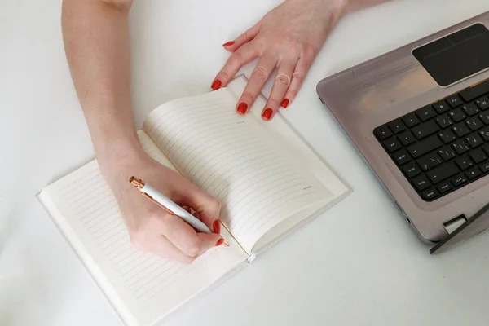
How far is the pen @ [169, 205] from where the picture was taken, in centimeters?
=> About 76.1 cm from the camera.
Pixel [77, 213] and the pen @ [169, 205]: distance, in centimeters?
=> Straight line: 14.4 cm.
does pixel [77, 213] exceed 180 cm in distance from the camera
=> nope
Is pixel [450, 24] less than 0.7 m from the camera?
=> nope
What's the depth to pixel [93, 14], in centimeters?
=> Depth: 93.2 cm.
